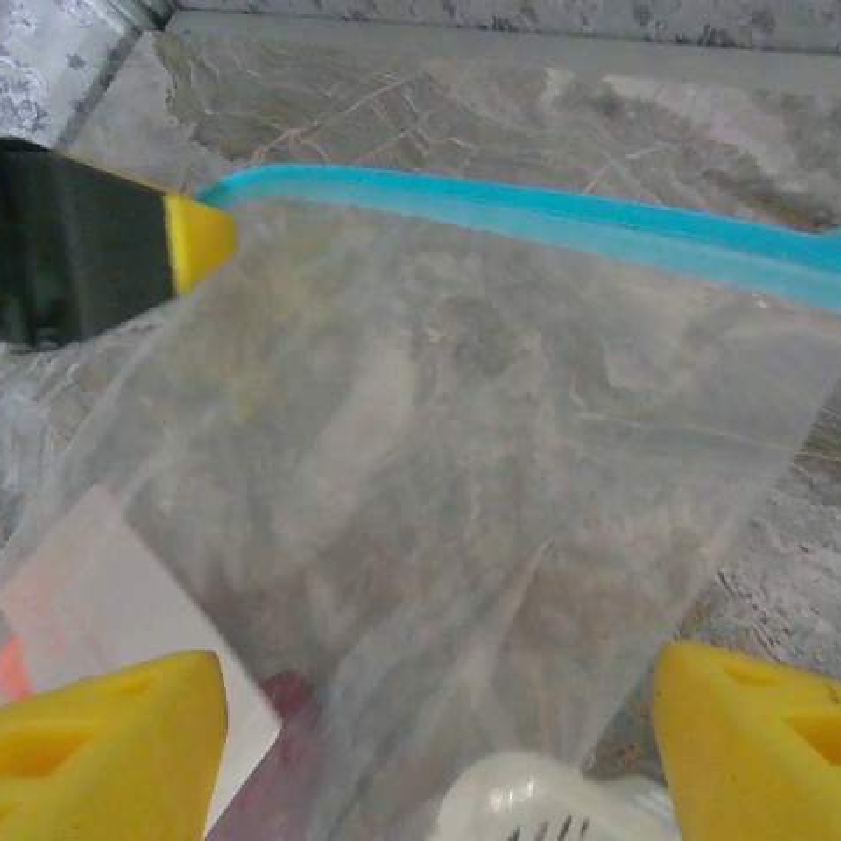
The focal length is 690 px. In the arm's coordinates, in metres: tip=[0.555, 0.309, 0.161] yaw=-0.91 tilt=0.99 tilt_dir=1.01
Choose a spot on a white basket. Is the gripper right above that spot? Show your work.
White basket: pixel (512, 796)
Where the gripper would land: (654, 717)
Error right in the picture: about -0.014 m
Error up in the picture: about -0.017 m
Picture right, in the arm's axes = (cos(yaw), sin(yaw)) = (cos(-0.91), sin(-0.91)) = (0.614, -0.790)
Picture up, in the arm's axes = (-sin(yaw), cos(yaw)) = (0.790, 0.614)
Move = error right * picture right + error up * picture up = -0.014 * (0.614, -0.790) + (-0.017) * (0.790, 0.614) = (-0.022, 0.001) m
Goal = tip + move = (0.555, 0.309) + (-0.022, 0.001) = (0.533, 0.310) m
Distance to move = sqrt((-0.022)^2 + 0.001^2) = 0.022 m
Lined up (within 0.02 m)? 0.022 >= 0.02, so no
